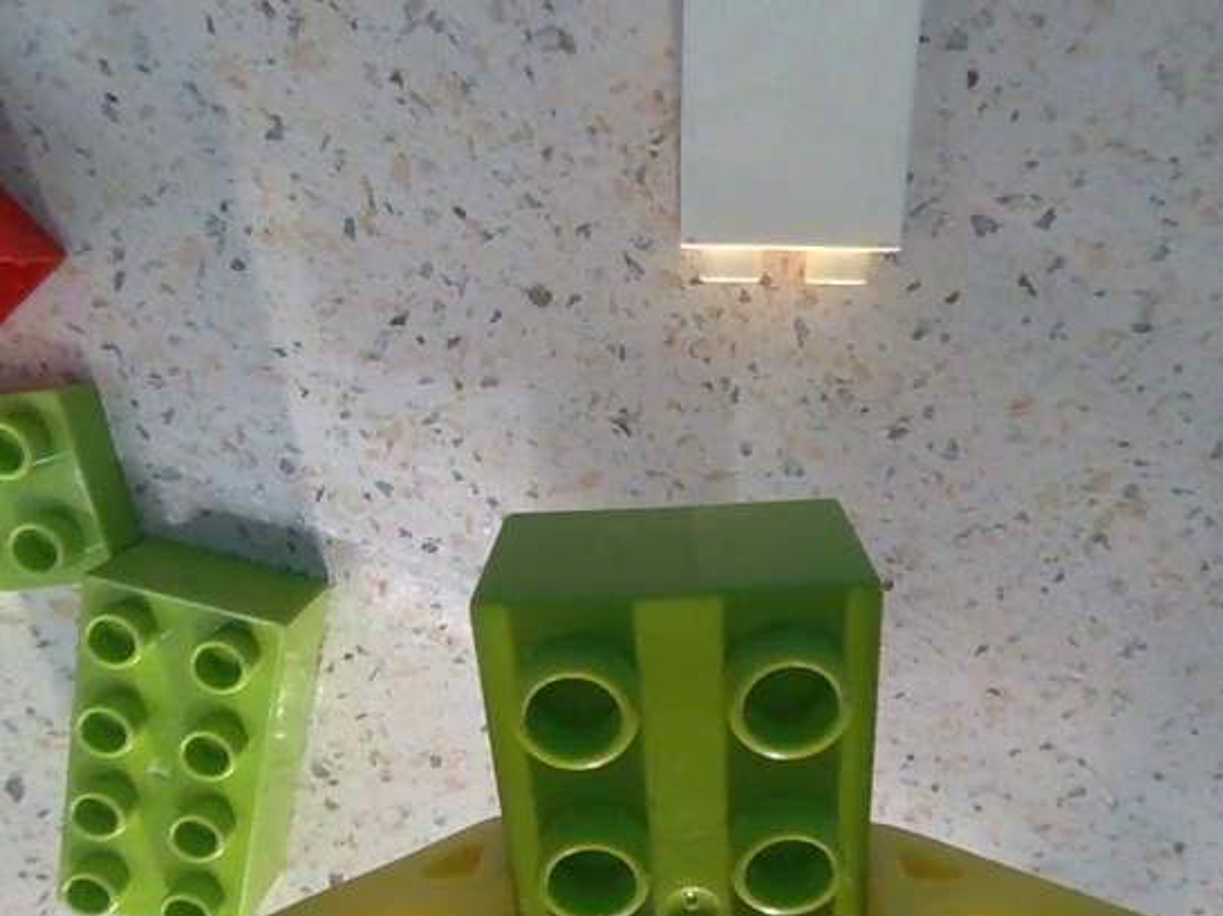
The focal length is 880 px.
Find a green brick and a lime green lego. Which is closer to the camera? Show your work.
Green brick: at (677, 659), depth ≈ 7.0 cm
Lime green lego: at (45, 493), depth ≈ 13.8 cm
Depths: 7.0 < 13.8
Answer: green brick
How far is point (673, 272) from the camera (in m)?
0.139
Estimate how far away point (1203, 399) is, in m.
0.146
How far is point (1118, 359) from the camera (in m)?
0.144
